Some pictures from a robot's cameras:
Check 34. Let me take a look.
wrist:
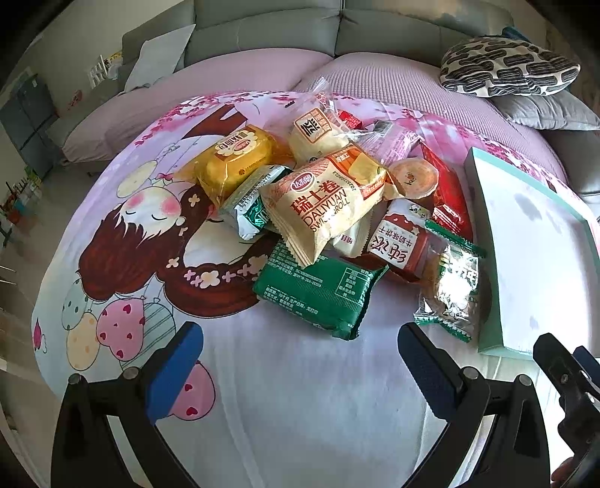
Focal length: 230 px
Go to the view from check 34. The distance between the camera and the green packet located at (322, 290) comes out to 14.0 cm.
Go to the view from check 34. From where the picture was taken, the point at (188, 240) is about 19.9 cm away.
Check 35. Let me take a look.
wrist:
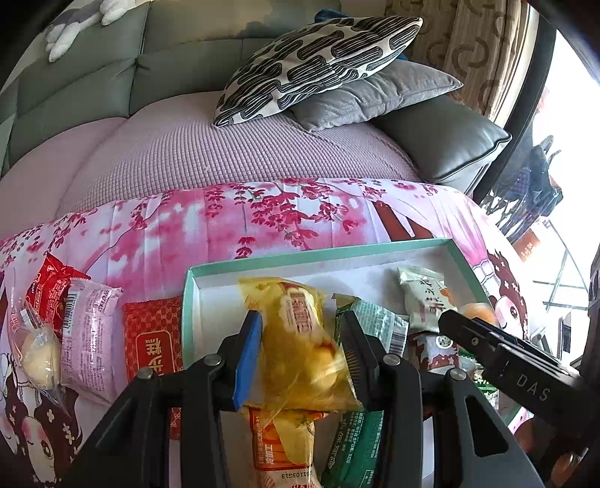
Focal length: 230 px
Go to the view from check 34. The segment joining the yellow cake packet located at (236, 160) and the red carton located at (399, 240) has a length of 15.0 cm.
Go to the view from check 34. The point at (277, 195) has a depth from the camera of 14.4 cm.
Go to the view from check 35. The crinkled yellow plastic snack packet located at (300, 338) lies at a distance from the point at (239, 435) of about 9.1 cm.
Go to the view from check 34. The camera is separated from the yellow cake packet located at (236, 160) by 18.3 cm.
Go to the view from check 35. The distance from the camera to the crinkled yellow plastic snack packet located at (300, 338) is 11.9 cm.
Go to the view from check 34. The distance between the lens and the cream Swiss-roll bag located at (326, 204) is 13.9 cm.
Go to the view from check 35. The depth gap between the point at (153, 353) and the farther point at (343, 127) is 28.2 cm.
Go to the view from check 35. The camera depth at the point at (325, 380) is 10.9 cm.
